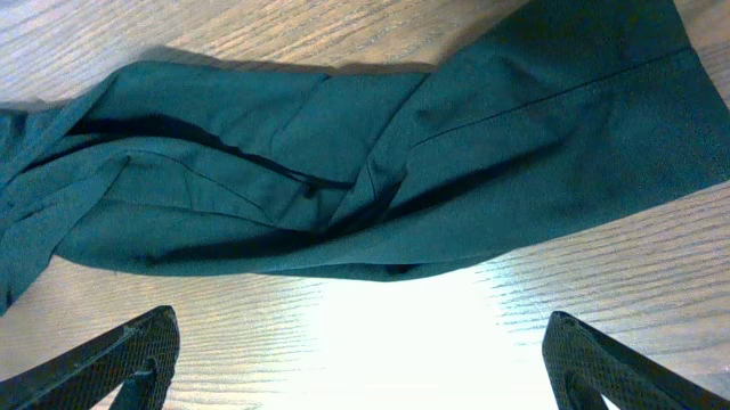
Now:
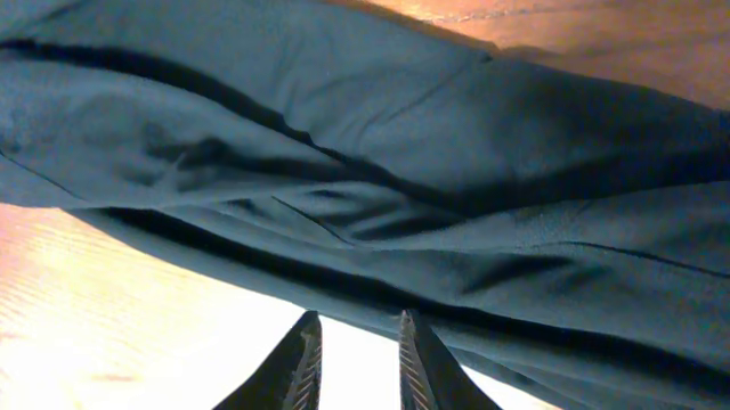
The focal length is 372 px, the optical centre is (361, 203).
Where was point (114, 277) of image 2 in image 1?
hidden
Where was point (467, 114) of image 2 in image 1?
[326, 112]
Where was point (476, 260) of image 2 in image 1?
[361, 201]
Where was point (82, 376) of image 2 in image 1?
out of view
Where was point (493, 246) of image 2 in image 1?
[364, 187]
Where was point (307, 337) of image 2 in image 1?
on the gripper
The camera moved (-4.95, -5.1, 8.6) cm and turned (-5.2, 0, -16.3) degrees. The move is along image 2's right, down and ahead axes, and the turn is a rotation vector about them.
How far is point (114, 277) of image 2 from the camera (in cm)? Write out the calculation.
Same point in image 1: hidden, so can't triangulate
Depth by eye ~ 26.9 cm
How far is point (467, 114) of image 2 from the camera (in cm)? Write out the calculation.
Same point in image 1: (326, 112)
Lens distortion: small
Without the rotation = (326, 112) rotated by (5.2, 0, 16.3) degrees = (358, 69)
Disparity in x = 358 - 467 = -109 px
Pixels from centre = 358 - 361 = -3 px
Depth = (focal length * move right - pixels from centre * move ahead) / disparity = (372 * (-4.95) - (-3) * 8.6) / (-109) = (-1841.4 - (-25.8)) / (-109) = -1815.6 / (-109) = 16.7 cm
